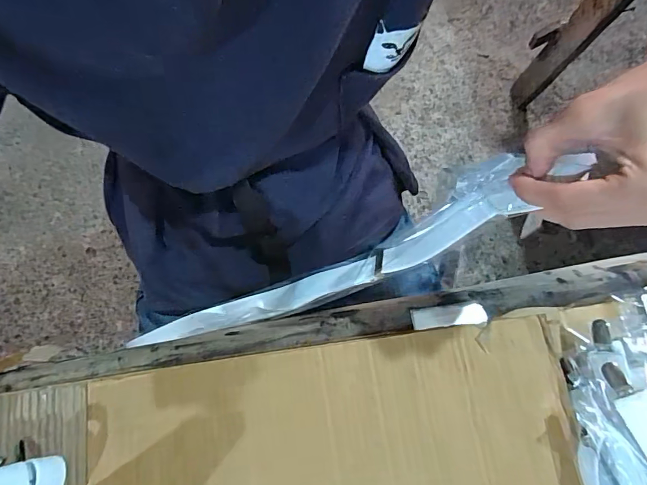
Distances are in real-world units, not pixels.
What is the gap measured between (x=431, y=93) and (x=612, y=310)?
1.087 meters

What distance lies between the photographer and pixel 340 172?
439 millimetres

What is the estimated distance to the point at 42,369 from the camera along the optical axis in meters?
0.391

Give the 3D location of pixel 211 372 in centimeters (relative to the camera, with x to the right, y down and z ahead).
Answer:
(-10.0, 11.6, 38.0)

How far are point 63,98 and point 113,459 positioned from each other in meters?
0.288

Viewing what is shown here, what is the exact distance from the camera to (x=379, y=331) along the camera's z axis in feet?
1.282

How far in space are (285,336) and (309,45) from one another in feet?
0.823

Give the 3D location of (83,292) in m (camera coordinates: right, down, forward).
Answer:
(-0.659, 0.137, 1.169)

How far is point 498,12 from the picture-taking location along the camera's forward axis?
4.553ft

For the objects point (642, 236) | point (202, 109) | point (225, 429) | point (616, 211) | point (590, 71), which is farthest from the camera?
point (590, 71)

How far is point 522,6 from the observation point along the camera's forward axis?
1386 millimetres

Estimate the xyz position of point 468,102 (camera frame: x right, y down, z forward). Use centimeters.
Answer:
(45.5, -43.8, 133.8)

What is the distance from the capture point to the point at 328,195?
43.6cm

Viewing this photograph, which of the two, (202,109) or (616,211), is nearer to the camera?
(616,211)

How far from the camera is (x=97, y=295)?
1163mm

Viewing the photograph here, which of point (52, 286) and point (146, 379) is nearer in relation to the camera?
point (146, 379)

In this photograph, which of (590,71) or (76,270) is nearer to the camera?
(76,270)

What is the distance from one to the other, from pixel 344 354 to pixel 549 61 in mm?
1087

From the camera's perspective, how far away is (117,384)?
37.4 centimetres

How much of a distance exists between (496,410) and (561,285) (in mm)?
142

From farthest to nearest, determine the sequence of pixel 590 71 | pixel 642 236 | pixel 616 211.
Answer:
pixel 590 71, pixel 642 236, pixel 616 211

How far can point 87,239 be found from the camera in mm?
1215

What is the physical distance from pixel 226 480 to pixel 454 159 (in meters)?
1.153
